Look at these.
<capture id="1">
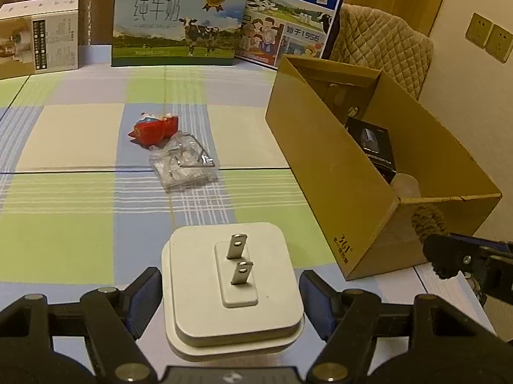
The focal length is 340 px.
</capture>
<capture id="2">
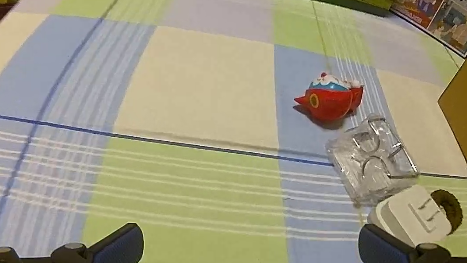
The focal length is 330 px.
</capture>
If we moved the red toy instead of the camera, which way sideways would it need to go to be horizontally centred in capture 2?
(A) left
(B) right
(A) left
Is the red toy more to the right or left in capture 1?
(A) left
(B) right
(A) left
